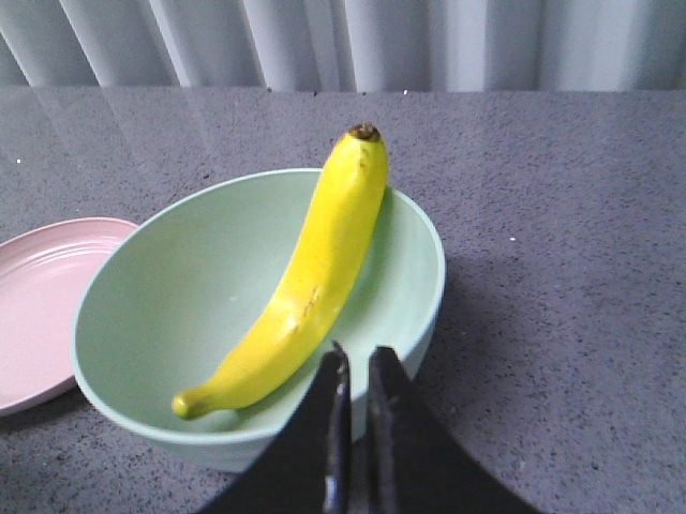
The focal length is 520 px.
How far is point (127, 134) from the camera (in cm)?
66.9
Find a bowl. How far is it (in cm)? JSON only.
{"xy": [182, 289], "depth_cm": 35.2}
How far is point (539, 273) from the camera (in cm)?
37.7
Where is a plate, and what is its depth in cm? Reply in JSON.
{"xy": [48, 262], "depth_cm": 47.0}
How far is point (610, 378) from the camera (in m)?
0.306
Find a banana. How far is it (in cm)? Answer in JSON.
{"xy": [311, 295], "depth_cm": 31.5}
